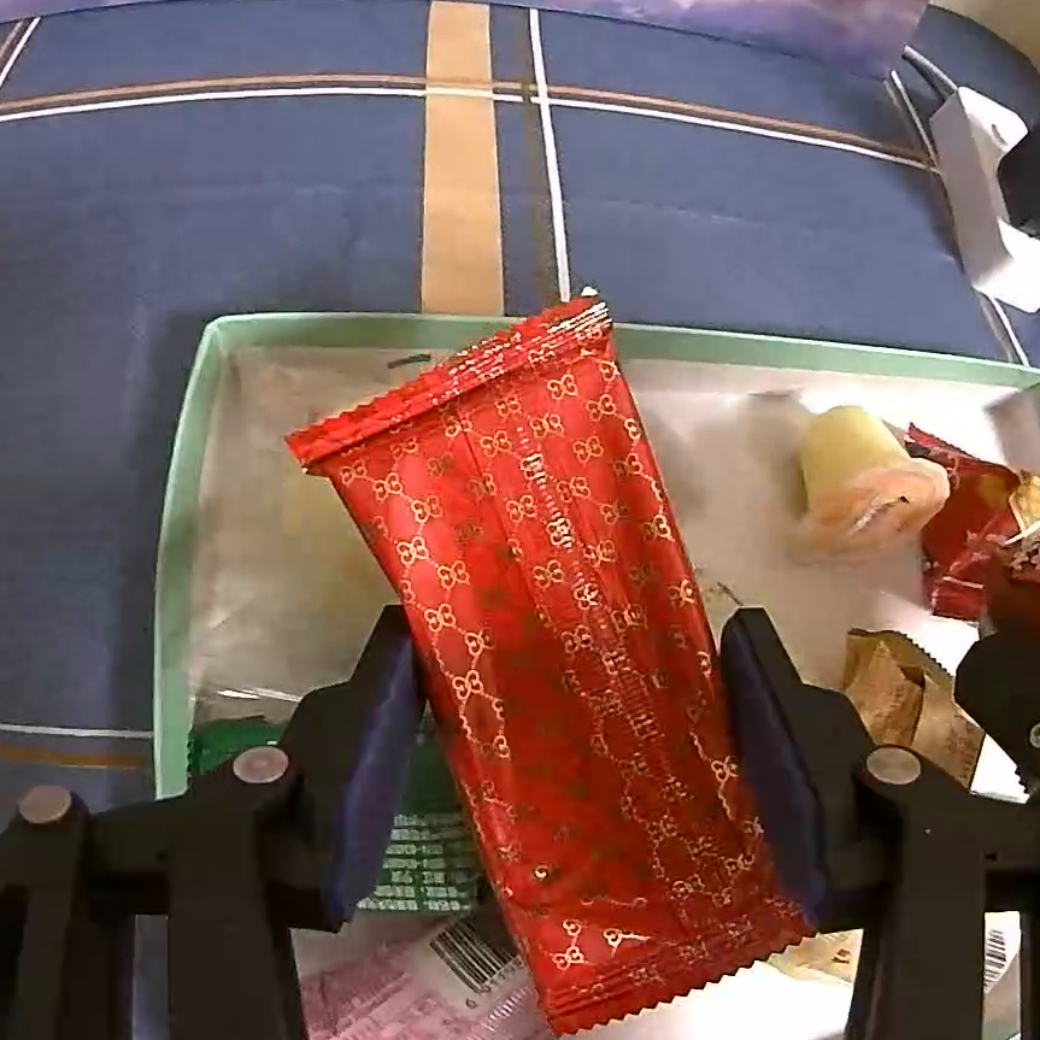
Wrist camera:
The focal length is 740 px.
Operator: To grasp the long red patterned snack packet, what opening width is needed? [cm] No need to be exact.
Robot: 4
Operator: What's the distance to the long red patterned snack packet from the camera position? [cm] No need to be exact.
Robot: 11
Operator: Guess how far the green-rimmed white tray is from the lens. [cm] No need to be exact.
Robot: 15
